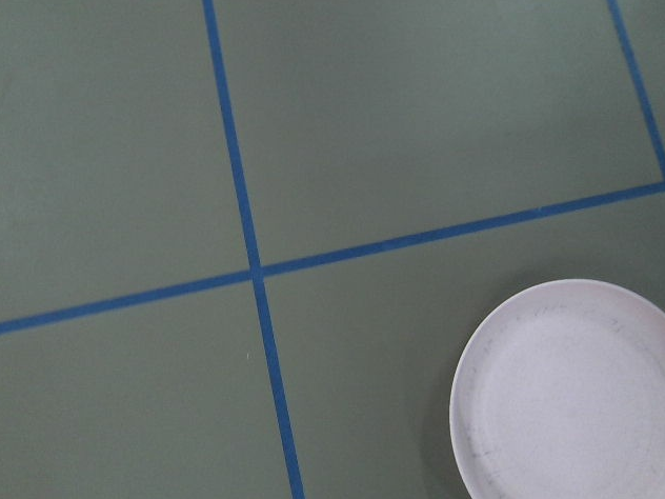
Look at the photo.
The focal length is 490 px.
(1) What distance is the spot at pixel (61,383) from the camera at?
Solution: 0.399 m
(2) Q: distance between the spot at pixel (252,448) and the spot at pixel (208,125)?
Solution: 0.278 m
(3) Compute the norm of the vector from the spot at pixel (381,124) to the spot at pixel (563,74).
Solution: 0.179 m
(4) Distance of the spot at pixel (563,74) from the lens?
Solution: 0.457 m
(5) Less than 0.7 m from the camera: is that where the spot at pixel (252,448) is? Write 1 for yes and 0 for no.
Solution: 1
(6) Report the point-to-point distance between the spot at pixel (99,115) and the spot at pixel (343,464).
Solution: 0.366 m
(7) How far into the scene is the spot at pixel (381,124), counting from the camera?
Solution: 0.442 m
